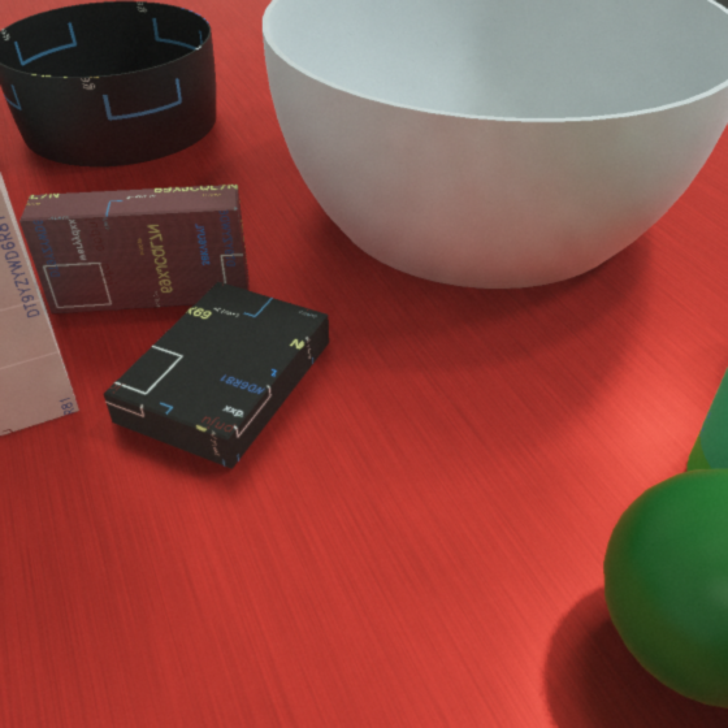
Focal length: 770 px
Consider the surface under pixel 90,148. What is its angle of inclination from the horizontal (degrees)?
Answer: 83°
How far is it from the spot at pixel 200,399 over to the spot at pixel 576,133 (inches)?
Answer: 6.0 inches
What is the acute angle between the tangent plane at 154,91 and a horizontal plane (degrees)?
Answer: 89°
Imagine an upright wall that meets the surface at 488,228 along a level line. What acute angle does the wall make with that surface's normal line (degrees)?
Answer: 74°
